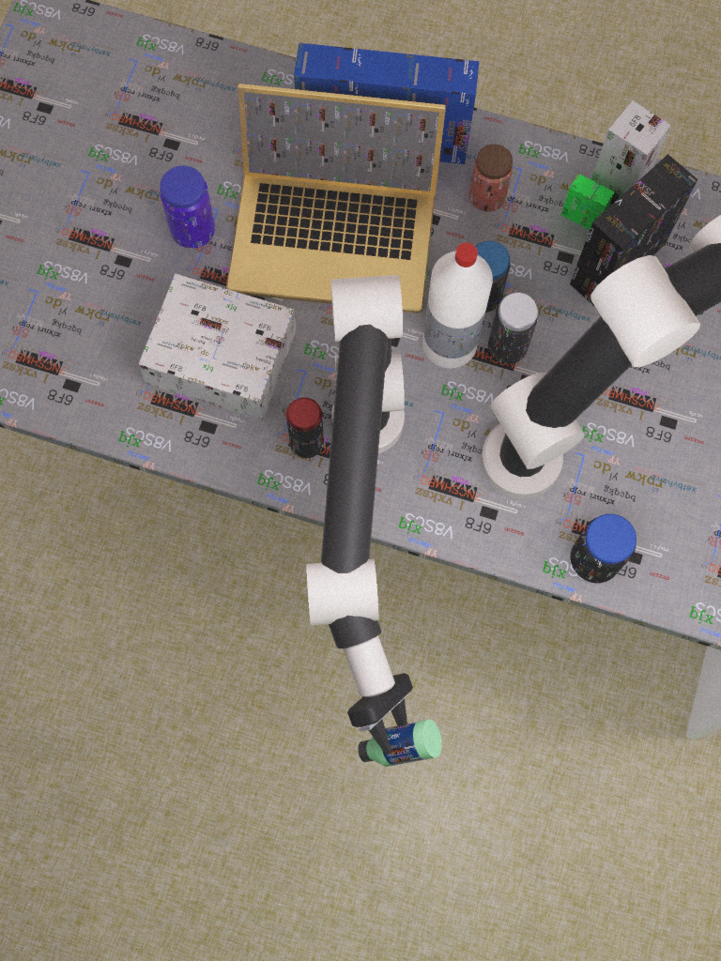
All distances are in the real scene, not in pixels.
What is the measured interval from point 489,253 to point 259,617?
1.067 metres

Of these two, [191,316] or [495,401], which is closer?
[495,401]

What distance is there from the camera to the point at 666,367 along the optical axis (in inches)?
80.43

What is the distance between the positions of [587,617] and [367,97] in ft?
4.096

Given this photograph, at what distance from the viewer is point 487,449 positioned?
1.963 meters

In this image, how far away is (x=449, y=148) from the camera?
2109 mm

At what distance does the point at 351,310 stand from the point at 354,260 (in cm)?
37.2

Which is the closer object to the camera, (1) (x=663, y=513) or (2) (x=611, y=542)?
(2) (x=611, y=542)

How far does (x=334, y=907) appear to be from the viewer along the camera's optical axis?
2.532m

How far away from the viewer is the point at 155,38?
2218 mm

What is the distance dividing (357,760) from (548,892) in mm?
460

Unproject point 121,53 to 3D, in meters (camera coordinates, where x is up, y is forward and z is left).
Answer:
(0.740, 2.209, 0.413)

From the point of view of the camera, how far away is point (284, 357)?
6.655 feet

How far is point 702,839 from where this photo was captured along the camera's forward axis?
257.5 cm

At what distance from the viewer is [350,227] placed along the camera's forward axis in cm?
209.8

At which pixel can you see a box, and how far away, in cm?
(630, 149), 195.9 cm

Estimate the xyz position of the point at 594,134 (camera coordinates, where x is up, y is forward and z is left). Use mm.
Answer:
(828, 3056, -561)

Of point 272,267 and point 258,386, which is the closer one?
point 258,386
